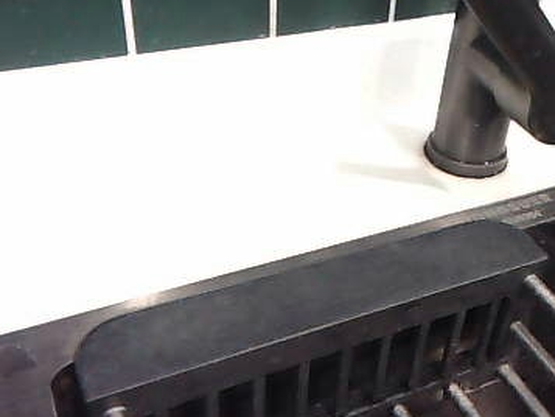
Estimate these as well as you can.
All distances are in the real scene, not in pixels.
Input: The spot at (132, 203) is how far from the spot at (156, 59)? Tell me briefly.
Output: It comes to 3 inches.
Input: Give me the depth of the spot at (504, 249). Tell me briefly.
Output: The camera is 13 inches from the spot at (504, 249).
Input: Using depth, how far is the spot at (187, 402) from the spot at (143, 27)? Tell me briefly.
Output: The distance is about 8 inches.
